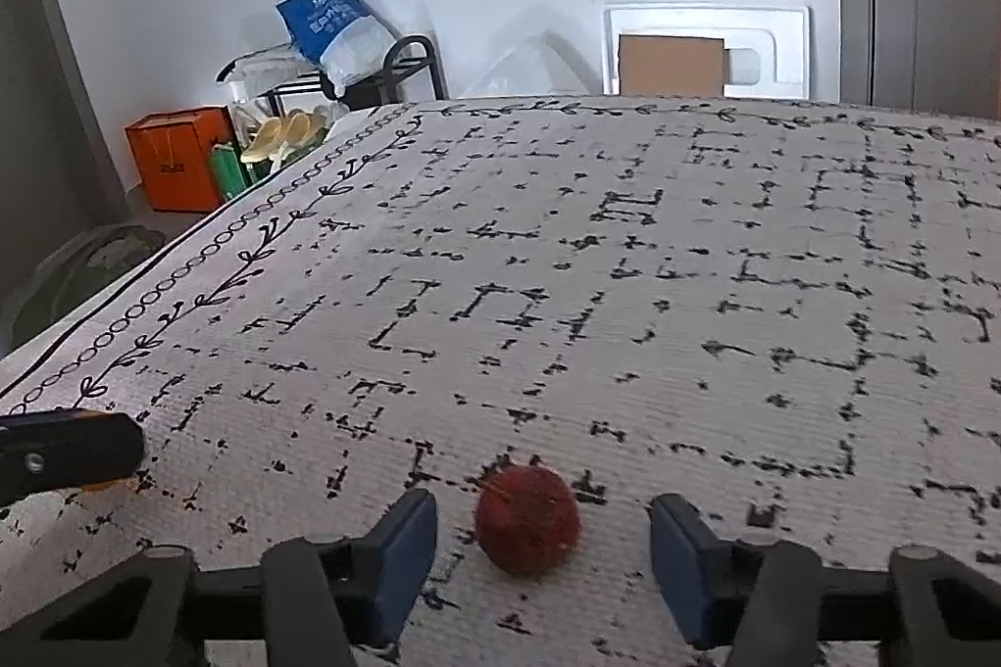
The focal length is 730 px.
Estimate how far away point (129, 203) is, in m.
2.430
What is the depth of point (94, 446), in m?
0.166
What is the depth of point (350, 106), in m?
1.835
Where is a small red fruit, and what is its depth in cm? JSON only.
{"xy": [528, 518], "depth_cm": 16.3}
